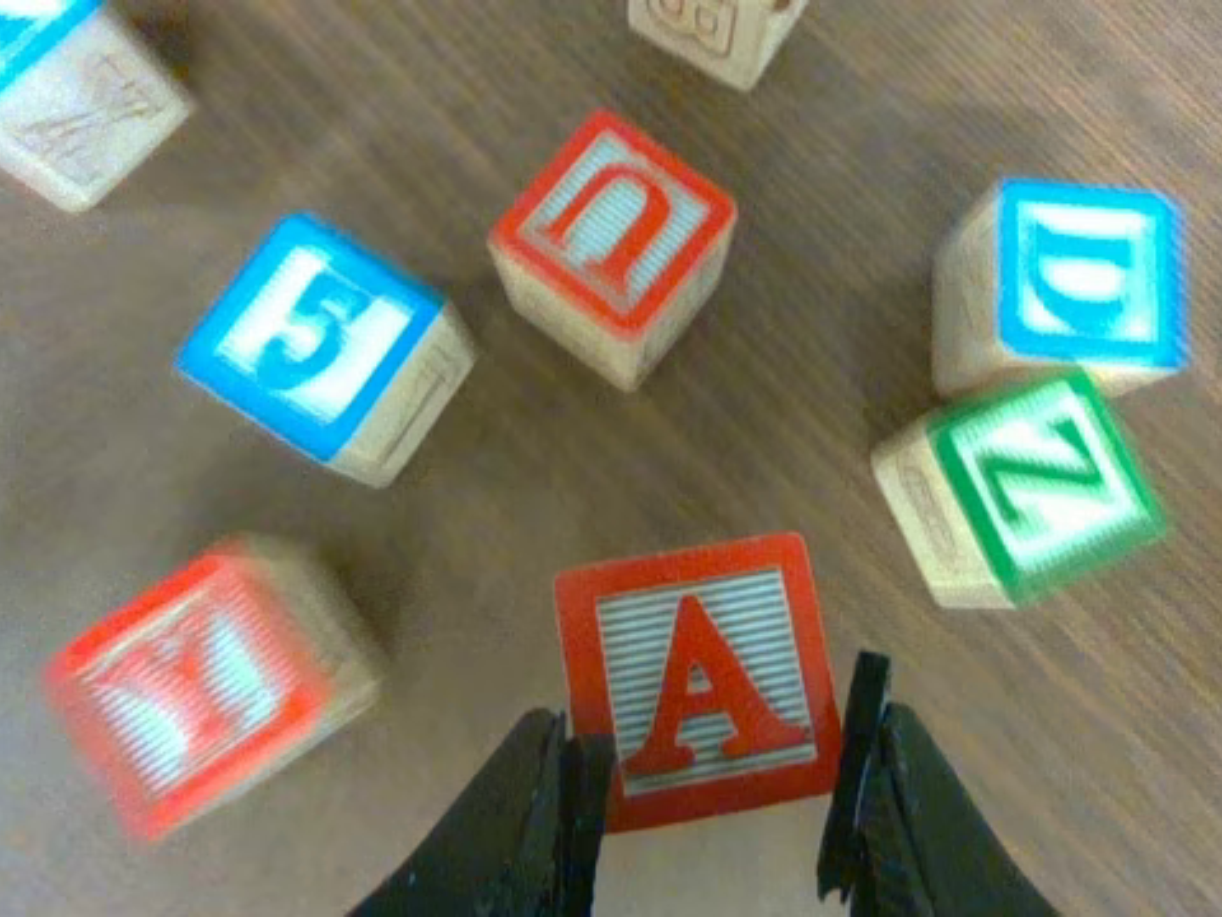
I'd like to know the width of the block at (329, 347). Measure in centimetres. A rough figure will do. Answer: 4 cm.
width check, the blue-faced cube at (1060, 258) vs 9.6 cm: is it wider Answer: Nope.
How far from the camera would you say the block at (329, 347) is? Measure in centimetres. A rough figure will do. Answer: 13 cm.
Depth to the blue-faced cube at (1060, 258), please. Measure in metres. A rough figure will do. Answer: 0.14 m.
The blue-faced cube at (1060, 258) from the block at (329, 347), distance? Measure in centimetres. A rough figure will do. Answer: 12 cm.
